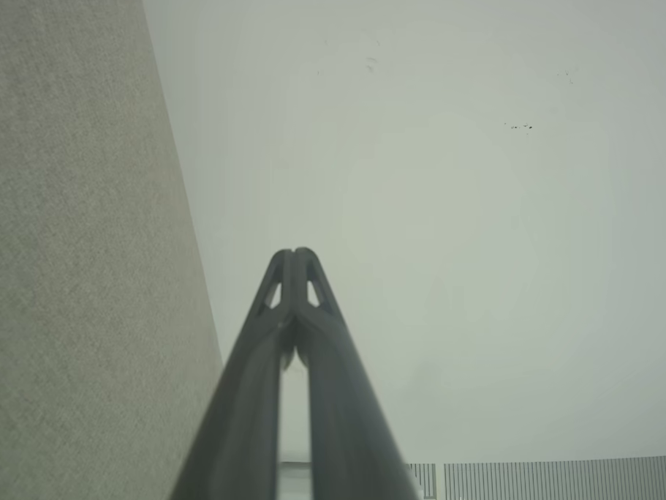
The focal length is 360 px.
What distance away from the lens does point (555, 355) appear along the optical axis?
874mm

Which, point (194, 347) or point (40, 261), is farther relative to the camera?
point (194, 347)

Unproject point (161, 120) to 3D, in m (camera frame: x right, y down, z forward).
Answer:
(-0.173, -0.131, 0.346)

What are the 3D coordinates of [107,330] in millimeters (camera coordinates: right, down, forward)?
(-153, 55, 235)

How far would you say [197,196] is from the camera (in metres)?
0.633

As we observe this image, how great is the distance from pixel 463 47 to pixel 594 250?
519 mm

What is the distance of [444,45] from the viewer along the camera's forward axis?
52.4 centimetres

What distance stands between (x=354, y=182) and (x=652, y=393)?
94.9cm

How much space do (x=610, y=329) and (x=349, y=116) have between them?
0.754 meters

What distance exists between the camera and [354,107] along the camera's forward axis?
0.565 m

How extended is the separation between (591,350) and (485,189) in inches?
19.85

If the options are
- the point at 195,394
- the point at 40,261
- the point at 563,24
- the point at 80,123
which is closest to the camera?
the point at 40,261

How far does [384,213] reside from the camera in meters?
0.684

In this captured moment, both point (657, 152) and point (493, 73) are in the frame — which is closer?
point (493, 73)

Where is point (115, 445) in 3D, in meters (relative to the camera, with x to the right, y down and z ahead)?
(-0.153, 0.138, 0.245)

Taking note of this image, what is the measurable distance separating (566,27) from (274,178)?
0.501m

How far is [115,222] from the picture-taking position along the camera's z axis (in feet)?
0.805

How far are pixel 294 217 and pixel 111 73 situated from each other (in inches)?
17.59

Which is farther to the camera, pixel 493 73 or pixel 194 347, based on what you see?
pixel 493 73

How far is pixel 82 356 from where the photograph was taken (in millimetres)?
209

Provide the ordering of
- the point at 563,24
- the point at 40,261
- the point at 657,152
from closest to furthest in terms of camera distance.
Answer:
1. the point at 40,261
2. the point at 563,24
3. the point at 657,152

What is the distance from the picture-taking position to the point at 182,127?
56.0 centimetres

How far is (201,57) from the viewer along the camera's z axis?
503 millimetres
